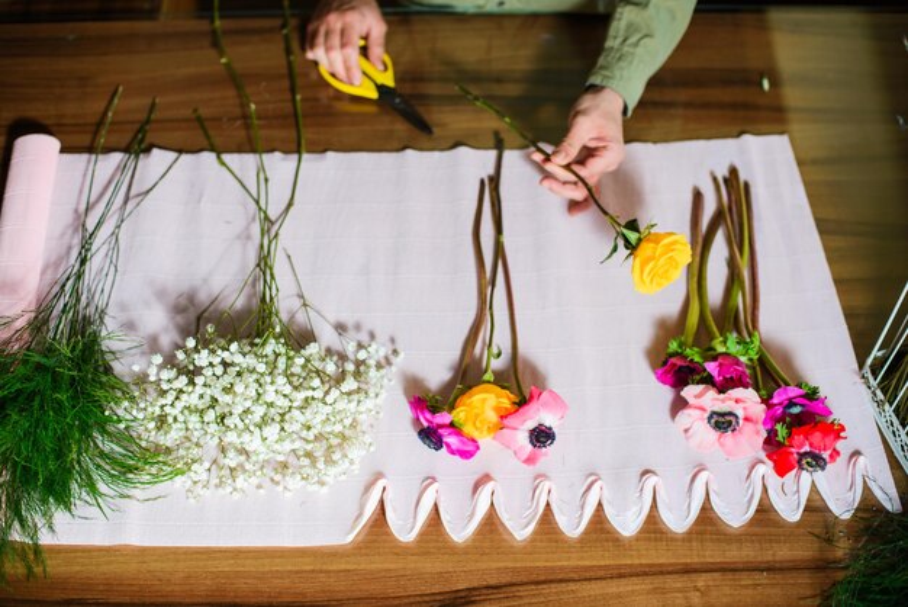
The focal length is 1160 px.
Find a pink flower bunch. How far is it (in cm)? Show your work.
Pixel: (740, 356)
Opposite edges: (696, 190), (781, 475)
Apparent size = √((781 - 696)² + (475 - 190)²) = 297 px
True size ≈ 29.9 cm
Depth = focal length × true size / apparent size = 1160 × 29.9 / 297 = 116.8 cm
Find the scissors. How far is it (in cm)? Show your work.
Pixel: (379, 90)
Opposite edges: (319, 64), (431, 127)
Apparent size = √((431 - 319)² + (127 - 64)²) = 129 px
True size ≈ 14.8 cm
Depth = focal length × true size / apparent size = 1160 × 14.8 / 129 = 133.1 cm
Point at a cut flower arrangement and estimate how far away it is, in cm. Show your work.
Pixel: (490, 395)
Opposite edges: (473, 456), (499, 140)
Apparent size = √((499 - 473)² + (456 - 140)²) = 317 px
True size ≈ 31.5 cm
Depth = focal length × true size / apparent size = 1160 × 31.5 / 317 = 115.3 cm
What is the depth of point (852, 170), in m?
1.34
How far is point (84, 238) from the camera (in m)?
1.28
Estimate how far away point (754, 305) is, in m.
1.25
